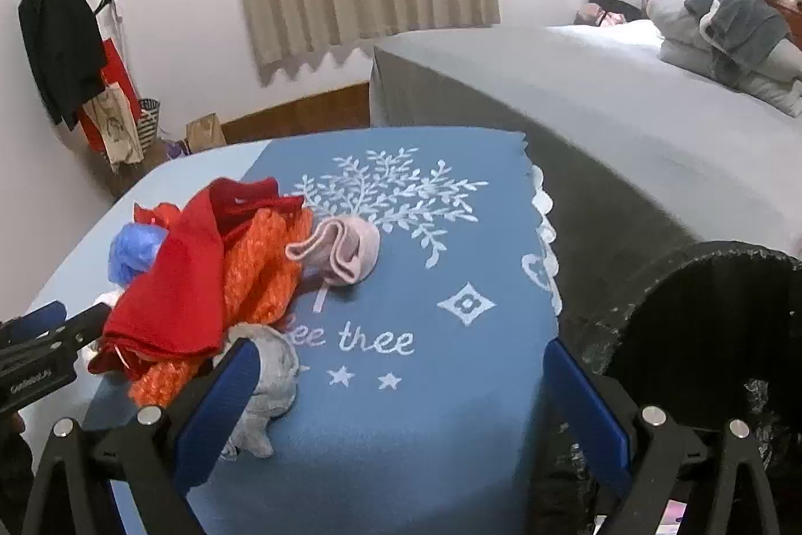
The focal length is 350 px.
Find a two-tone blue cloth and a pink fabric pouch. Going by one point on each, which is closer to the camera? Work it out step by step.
Two-tone blue cloth: pixel (402, 445), depth ≈ 14.8 cm
Pink fabric pouch: pixel (343, 252), depth ≈ 20.6 cm
Depths: 14.8 < 20.6
Answer: two-tone blue cloth
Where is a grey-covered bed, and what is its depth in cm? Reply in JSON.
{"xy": [633, 108], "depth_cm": 53.7}
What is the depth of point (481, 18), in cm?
185.5
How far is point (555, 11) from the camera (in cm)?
201.9
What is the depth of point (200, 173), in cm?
42.9
